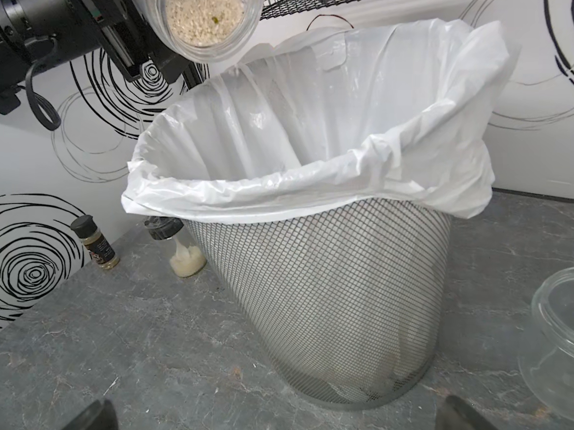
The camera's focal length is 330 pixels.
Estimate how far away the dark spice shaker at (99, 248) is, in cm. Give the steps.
Real size ≈ 11.2 cm
Edge pixels: (78, 218), (113, 267)
Apparent size = sqrt((113 - 78)^2 + (267 - 218)^2) = 60 px
Distance = focal length * real size / apparent size = 330 * 11.2 / 60 = 61.6 cm
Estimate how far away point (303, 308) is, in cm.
23.8
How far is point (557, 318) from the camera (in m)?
0.26
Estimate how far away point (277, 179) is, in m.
0.16
